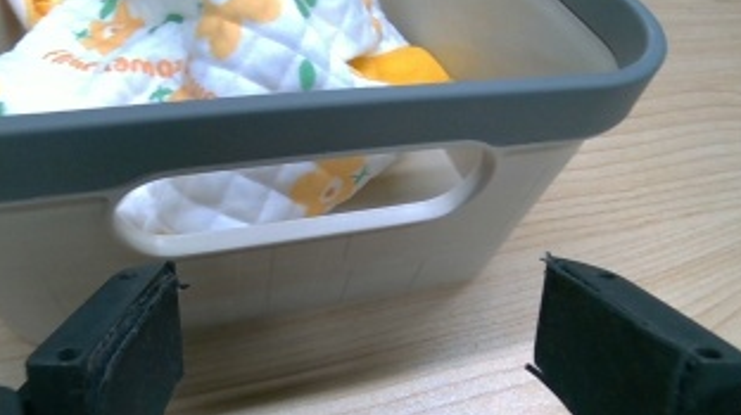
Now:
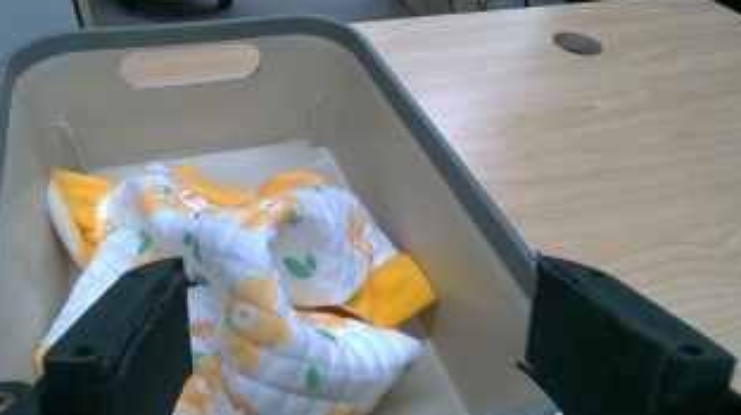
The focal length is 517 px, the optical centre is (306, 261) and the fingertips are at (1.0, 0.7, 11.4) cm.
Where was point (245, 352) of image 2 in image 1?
[222, 33]
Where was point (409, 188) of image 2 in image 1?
out of view
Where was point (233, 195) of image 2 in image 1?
out of view
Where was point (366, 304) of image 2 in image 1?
[372, 75]
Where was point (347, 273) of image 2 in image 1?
[353, 21]
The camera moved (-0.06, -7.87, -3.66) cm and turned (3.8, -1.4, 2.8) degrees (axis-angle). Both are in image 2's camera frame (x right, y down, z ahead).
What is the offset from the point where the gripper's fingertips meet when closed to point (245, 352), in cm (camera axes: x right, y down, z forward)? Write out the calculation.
In image 1: (222, 33)
Lens distortion: small
Without the rotation = (222, 33) rotated by (-3.8, 1.4, -2.8) degrees = (227, 78)
Shift in y = 78 − 352 = -274 px
Pixels from centre = 78 − 261 = -183 px
Depth = (focal length × move down − pixels from centre × move ahead) ÷ shift = (517 × (-7.87) − (-183) × (-3.66)) ÷ (-274) = (-4068.79 − 669.78) ÷ (-274) = -4738.57 ÷ (-274) = 17.3 cm
Right of the camera = (x − centre x) × depth ÷ focal length = (245 − 306) × 17.3 ÷ 517 = -2.0 cm
Down from the camera = (y − centre y) × depth ÷ focal length = (352 − 261) × 17.3 ÷ 517 = 3.0 cm
From the fingertips = (right, down, depth) − fingertips = (-2.0, 3.0, 17.3) − (1.0, 0.7, 11.4) = (-3.0, 2.3, 5.9) cm
Between the fingers? no
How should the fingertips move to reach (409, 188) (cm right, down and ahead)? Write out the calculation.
In image 1: out of view, so can't triangulate
Depth by eye ≈ 26.2 cm
Right of the camera = (x − centre x) × depth ÷ focal length = (409 − 306) × 26.2 ÷ 517 = 5.2 cm
Down from the camera = (y − centre y) × depth ÷ focal length = (188 − 261) × 26.2 ÷ 517 = -3.7 cm
From the fingertips = (right, down, depth) − fingertips = (5.2, -3.7, 26.2) − (1.0, 0.7, 11.4) = (4.2, -4.4, 14.8) cm
Between the fingers? no
